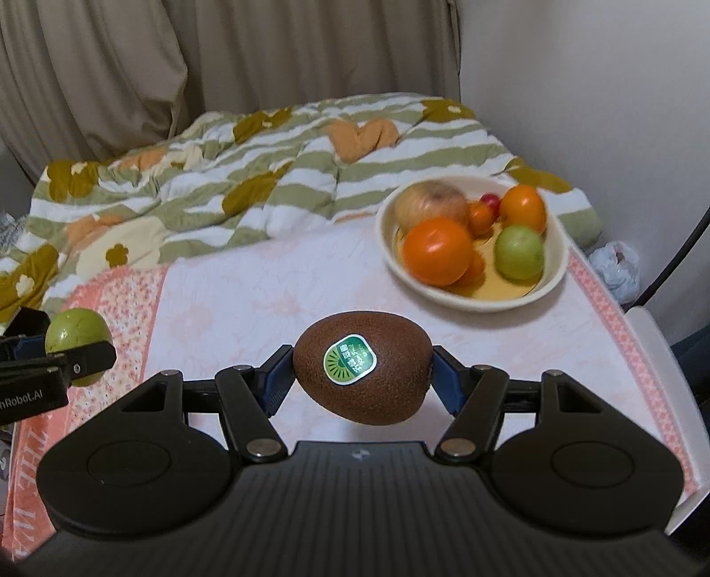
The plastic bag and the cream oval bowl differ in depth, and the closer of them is the cream oval bowl.
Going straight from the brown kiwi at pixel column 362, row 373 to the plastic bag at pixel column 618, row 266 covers 31 inches.
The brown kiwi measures 2 inches across.
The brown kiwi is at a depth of 5 inches.
